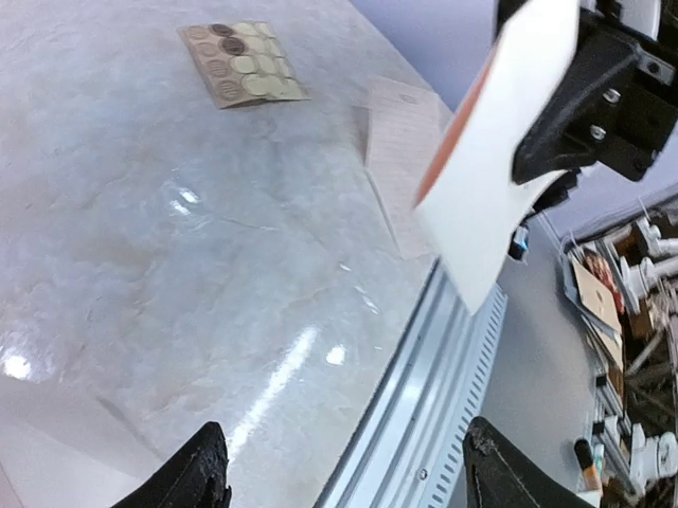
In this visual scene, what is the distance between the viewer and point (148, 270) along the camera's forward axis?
0.715 ft

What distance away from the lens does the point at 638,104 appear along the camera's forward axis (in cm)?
11.2

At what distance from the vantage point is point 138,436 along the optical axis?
6.95 inches

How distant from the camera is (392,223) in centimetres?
38.2

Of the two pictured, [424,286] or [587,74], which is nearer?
[587,74]

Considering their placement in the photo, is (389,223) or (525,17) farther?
(389,223)

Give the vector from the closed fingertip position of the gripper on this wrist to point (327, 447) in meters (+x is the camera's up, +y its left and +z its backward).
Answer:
(-0.089, 0.010, -0.153)

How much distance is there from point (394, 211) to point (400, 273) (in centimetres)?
7.0

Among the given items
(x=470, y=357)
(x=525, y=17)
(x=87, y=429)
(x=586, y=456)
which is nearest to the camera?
(x=525, y=17)

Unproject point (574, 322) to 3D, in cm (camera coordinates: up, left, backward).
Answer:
(-13.2, -45.8, -62.6)

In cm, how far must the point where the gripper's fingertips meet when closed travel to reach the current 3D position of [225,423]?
14.9

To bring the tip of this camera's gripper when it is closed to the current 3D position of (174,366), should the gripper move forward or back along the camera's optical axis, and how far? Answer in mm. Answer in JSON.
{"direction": "forward", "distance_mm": 113}

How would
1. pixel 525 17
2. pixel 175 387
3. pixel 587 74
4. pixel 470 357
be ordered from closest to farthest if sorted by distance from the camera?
pixel 525 17, pixel 587 74, pixel 175 387, pixel 470 357

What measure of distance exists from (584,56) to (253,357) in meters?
0.247

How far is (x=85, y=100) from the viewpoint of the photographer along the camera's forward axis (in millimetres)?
221

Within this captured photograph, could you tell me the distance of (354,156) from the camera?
38.6 centimetres

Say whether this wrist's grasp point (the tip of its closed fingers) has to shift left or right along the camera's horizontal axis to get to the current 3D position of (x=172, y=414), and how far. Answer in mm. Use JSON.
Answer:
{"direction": "left", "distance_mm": 101}

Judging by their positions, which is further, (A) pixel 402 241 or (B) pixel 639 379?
(B) pixel 639 379

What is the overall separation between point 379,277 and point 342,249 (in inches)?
1.78

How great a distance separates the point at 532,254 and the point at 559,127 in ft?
1.809

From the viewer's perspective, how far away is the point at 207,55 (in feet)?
0.994

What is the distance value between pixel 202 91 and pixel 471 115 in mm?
278

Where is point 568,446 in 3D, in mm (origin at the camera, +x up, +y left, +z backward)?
(-306, -365, -467)

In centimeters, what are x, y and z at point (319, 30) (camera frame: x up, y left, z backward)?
(30.6, 2.8, -44.8)

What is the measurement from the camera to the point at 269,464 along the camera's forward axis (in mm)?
218

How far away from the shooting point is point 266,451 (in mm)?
220

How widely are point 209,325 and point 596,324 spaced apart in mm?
740
